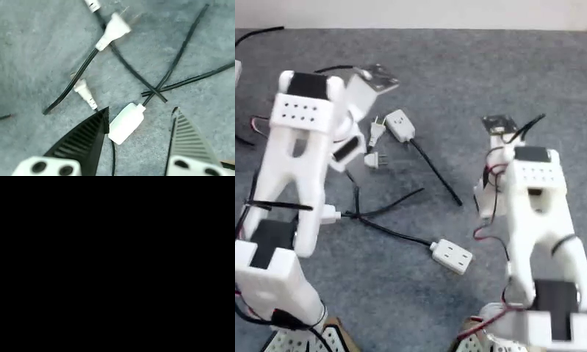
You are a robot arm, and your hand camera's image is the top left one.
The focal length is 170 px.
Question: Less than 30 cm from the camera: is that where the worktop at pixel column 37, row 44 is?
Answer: Yes.

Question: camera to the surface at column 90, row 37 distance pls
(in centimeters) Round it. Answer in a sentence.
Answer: The camera sees the surface at column 90, row 37 at a depth of 19 cm.

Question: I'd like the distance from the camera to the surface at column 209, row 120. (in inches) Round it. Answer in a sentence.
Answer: In camera coordinates, the surface at column 209, row 120 has a depth of 9 in.

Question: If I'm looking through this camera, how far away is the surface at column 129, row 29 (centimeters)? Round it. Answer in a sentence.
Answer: Along the camera's viewing axis, the surface at column 129, row 29 is 18 cm out.

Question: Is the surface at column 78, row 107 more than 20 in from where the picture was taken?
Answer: No.

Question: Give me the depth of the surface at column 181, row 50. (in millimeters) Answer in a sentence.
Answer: The distance from the camera to the surface at column 181, row 50 is 188 mm.

